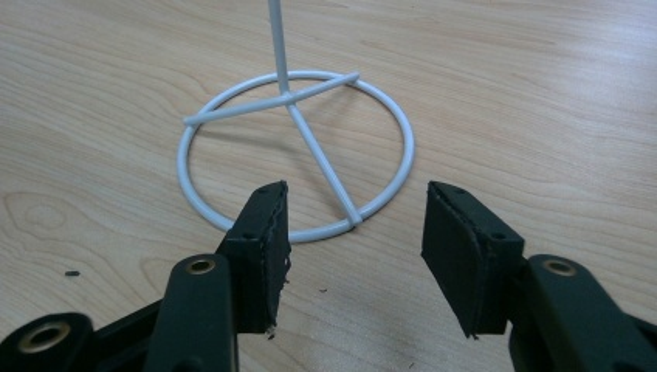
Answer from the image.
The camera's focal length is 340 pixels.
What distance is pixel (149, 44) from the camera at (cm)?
Roughly 27.6 centimetres from the viewpoint.

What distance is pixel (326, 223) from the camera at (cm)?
Roughly 16.3 centimetres from the viewpoint.

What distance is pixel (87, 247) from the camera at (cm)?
Roughly 15.9 centimetres from the viewpoint.

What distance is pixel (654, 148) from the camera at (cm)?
Roughly 18.7 centimetres from the viewpoint.

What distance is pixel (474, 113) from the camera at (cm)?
Roughly 20.9 centimetres from the viewpoint.

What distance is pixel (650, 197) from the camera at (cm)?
Roughly 16.6 centimetres from the viewpoint.

